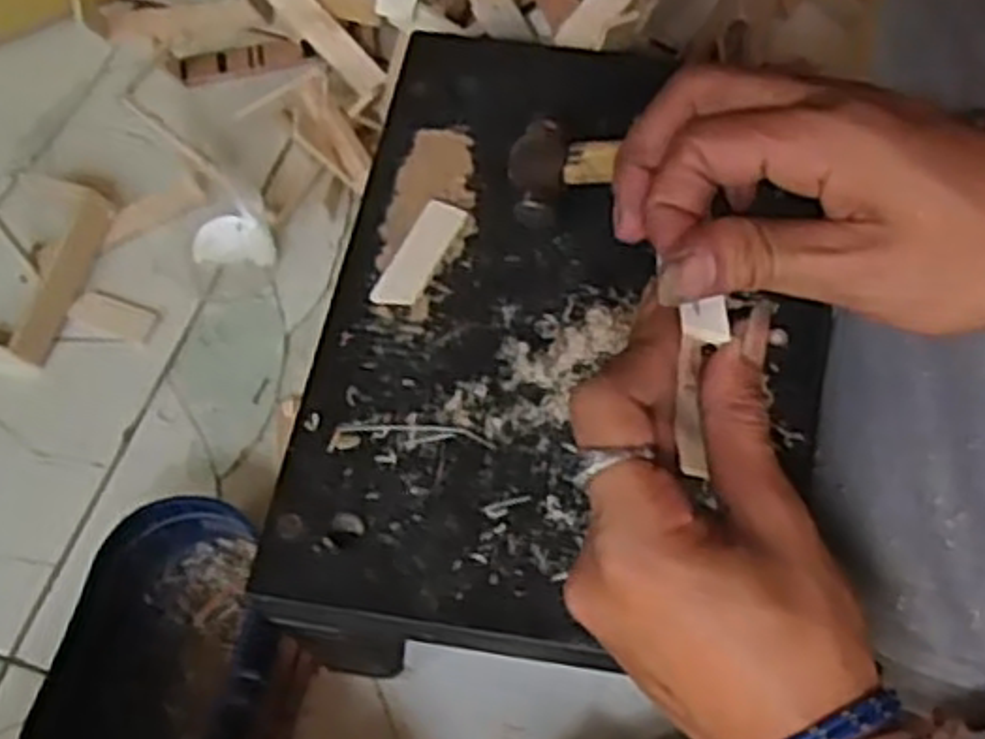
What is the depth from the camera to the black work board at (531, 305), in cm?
46.5
